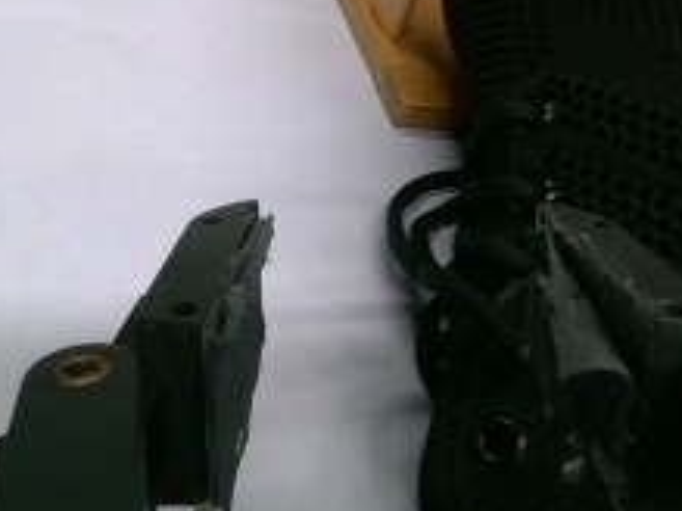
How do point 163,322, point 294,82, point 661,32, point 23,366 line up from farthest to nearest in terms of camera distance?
point 294,82
point 661,32
point 23,366
point 163,322

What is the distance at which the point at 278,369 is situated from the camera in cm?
15.0

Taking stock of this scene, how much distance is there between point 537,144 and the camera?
0.16 metres

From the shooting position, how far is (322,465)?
5.49 inches

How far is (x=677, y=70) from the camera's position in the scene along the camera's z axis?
14.8 centimetres

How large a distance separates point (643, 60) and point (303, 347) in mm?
102

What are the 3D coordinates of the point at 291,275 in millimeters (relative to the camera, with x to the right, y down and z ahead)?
(-12, 5, 165)

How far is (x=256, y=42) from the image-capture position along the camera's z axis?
220mm

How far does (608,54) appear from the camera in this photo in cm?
15.7

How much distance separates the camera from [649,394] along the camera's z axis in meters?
0.07

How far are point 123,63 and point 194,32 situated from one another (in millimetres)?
31

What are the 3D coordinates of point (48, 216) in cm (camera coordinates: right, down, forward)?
(-6.6, -0.9, 15.1)

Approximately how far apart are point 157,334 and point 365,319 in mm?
98

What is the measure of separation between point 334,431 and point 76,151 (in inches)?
3.63

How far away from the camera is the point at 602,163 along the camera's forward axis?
0.490 ft

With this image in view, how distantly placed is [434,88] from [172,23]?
0.09 metres

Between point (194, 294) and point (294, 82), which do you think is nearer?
point (194, 294)

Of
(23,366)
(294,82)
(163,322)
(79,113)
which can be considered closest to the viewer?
(163,322)

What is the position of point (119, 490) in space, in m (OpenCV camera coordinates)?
(-0.017, 0.018, 0.053)

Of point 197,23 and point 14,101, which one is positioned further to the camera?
point 197,23

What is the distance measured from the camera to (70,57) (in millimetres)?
184

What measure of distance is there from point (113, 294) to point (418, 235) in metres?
0.08

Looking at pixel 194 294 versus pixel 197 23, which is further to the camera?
pixel 197 23
